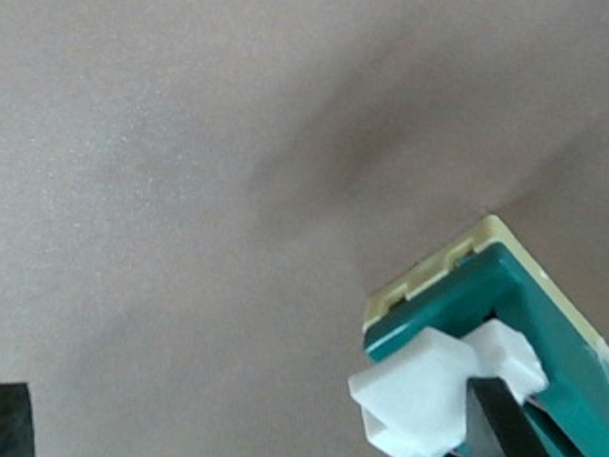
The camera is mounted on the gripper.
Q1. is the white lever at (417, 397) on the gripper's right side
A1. yes

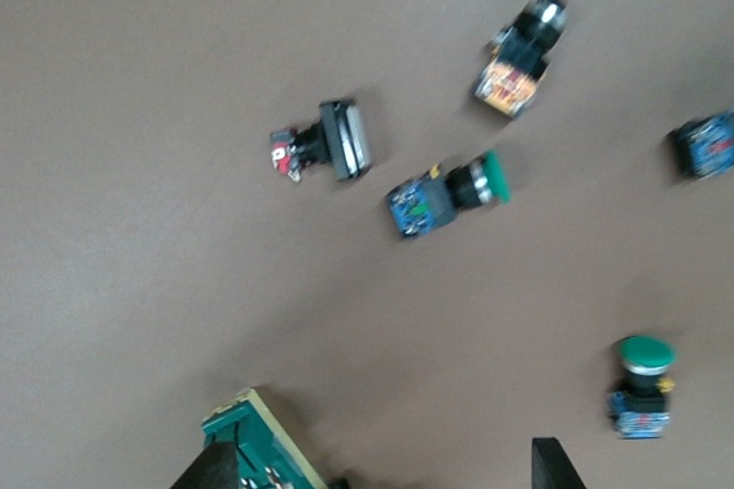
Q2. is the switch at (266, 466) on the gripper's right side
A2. no

